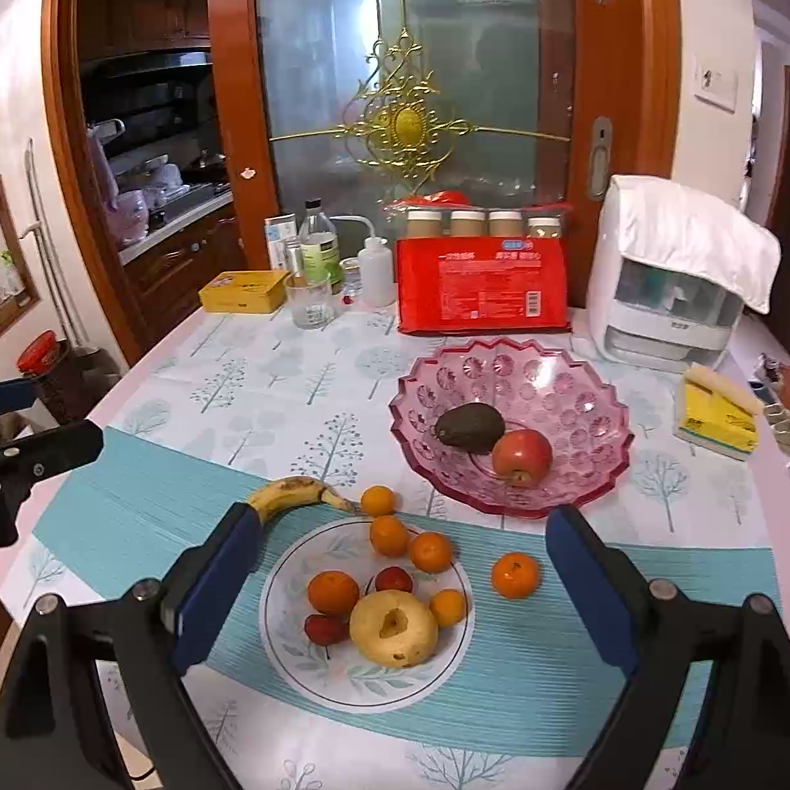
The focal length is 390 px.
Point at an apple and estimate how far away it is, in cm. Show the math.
Position in the image: (521, 458)
Edge pixels: (521, 429), (521, 487)
Span in the image = 487 − 429 = 58 px
Actual span ≈ 6.1 cm
Distance = focal length × actual span / span in the image = 390 × 6.1 / 58 = 41.0 cm
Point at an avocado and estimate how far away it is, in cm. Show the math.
Position in the image: (471, 426)
Edge pixels: (463, 449), (478, 402)
Span in the image = √((478 − 463)² + (449 − 402)²) = 49 px
Actual span ≈ 5.7 cm
Distance = focal length × actual span / span in the image = 390 × 5.7 / 49 = 45.4 cm
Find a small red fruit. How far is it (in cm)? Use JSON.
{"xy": [393, 577], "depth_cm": 32.8}
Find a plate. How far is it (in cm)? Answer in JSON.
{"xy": [554, 394], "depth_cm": 49.5}
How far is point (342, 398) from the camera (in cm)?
54.7
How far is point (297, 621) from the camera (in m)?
0.320
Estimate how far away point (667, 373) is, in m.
0.563
